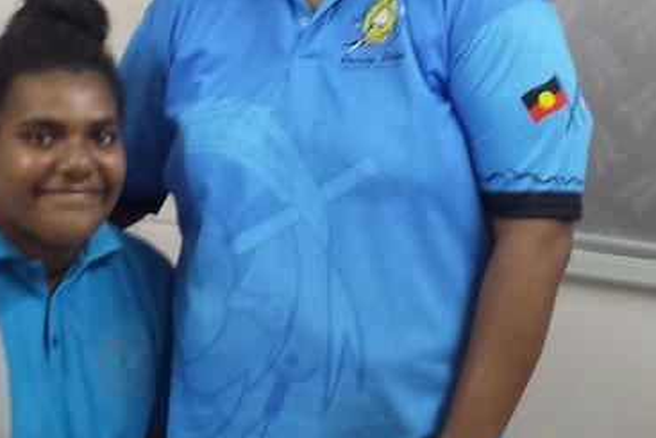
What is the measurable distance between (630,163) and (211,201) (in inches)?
35.2

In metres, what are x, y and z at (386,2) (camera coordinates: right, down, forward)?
(0.06, -0.24, 1.61)

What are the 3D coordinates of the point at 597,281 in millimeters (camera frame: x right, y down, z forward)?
(414, 95, 2350)

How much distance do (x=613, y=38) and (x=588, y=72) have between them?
67mm

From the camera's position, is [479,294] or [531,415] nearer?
[479,294]

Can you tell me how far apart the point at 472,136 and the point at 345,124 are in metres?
0.13

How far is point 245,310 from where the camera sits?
1.63 meters

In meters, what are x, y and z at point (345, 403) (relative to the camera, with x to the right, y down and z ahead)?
(0.02, 0.20, 1.61)

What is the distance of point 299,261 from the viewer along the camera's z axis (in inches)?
63.2

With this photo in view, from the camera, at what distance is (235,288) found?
1636 mm

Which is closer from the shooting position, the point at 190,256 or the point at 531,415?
the point at 190,256

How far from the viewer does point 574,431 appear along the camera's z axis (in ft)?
7.86

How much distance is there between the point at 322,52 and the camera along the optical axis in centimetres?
162

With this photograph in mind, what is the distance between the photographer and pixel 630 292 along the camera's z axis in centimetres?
233

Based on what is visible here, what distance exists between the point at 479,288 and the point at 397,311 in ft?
0.33

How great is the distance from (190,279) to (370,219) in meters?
0.24

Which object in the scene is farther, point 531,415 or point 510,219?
point 531,415

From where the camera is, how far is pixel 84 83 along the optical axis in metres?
1.62

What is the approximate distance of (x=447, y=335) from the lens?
5.32 ft

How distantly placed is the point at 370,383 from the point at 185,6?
19.9 inches

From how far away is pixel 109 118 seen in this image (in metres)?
1.65
